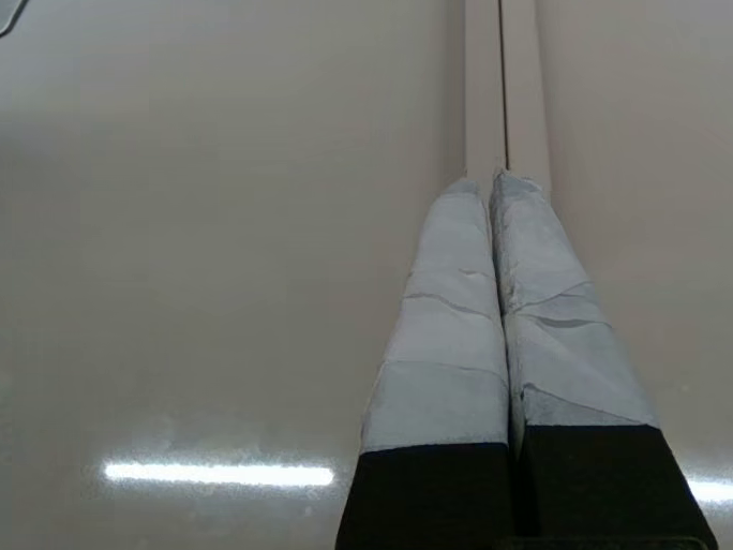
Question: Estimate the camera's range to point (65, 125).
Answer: 27.1 centimeters

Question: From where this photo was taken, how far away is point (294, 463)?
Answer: 20.0 centimeters

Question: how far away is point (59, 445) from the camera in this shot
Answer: 20.6 centimeters

